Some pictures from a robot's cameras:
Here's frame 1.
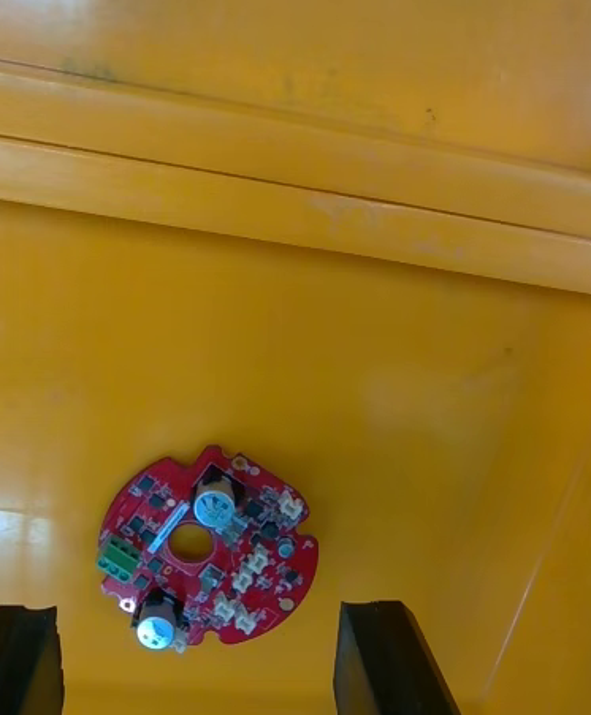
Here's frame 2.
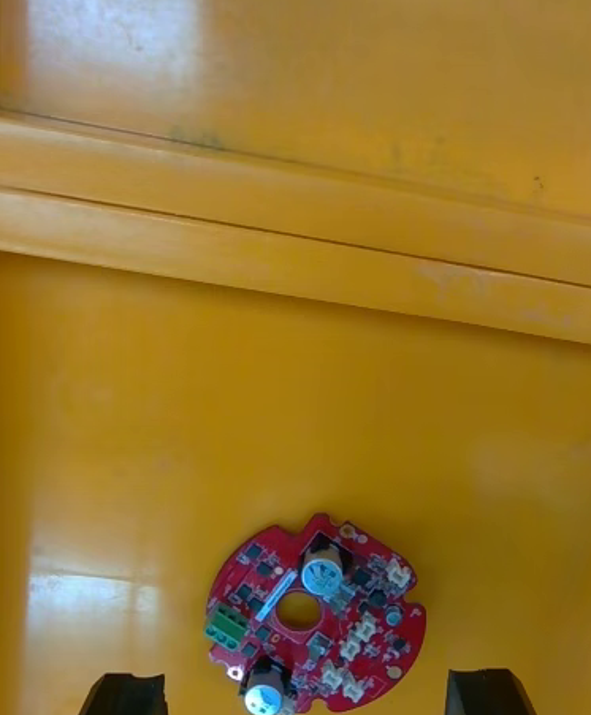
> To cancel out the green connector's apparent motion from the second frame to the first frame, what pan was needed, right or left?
left
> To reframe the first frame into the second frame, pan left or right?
left
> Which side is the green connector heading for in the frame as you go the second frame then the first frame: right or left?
left
